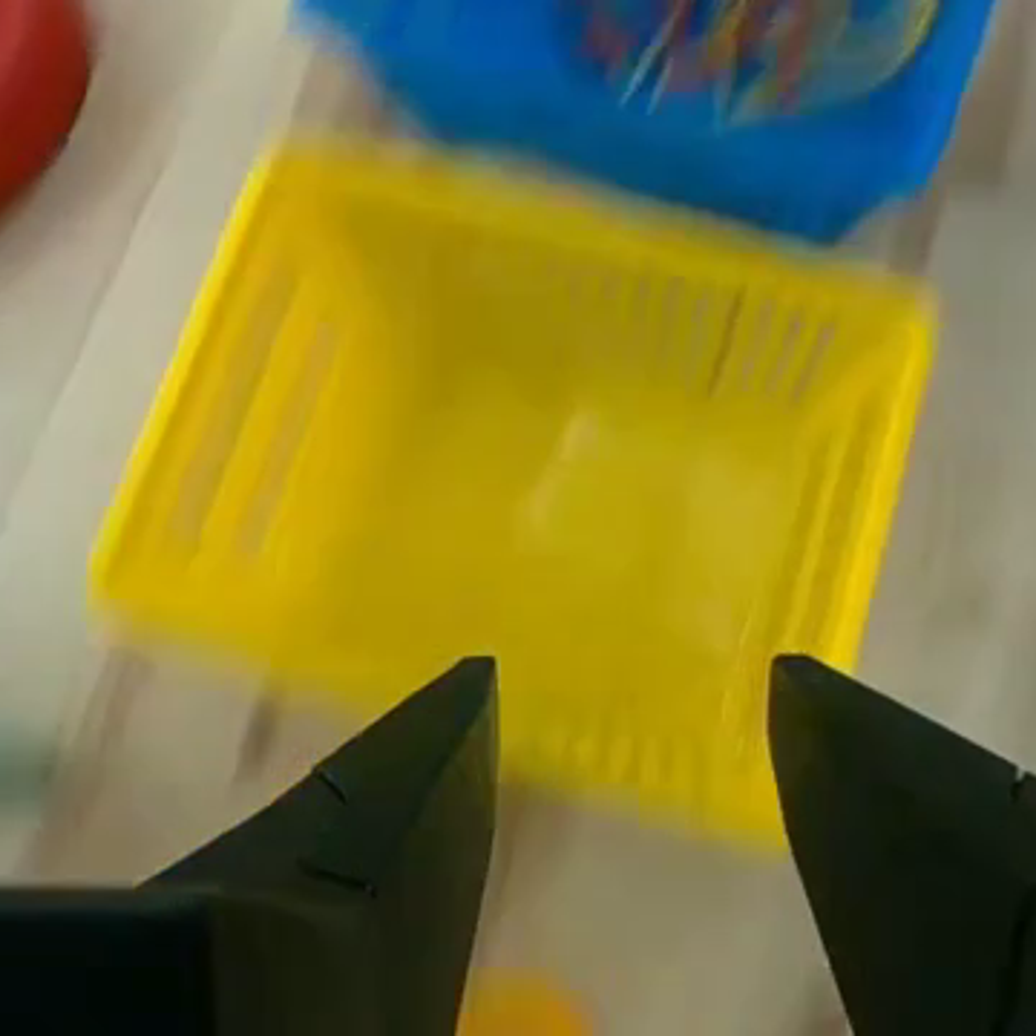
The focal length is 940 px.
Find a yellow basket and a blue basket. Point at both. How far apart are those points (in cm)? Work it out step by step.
Yellow basket: pixel (525, 444), depth: about 24.4 cm
Blue basket: pixel (473, 58), depth: about 20.9 cm
Difference across the image: about 8.5 cm
Depth difference = 24.4 - 20.9 = 3.5 cm
Distance = sqrt(difference across the image^2 + depth difference^2) = sqrt(8.5^2 + 3.5^2) = 9.2 cm
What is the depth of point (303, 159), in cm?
20.5
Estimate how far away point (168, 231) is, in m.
0.270
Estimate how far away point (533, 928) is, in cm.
22.2
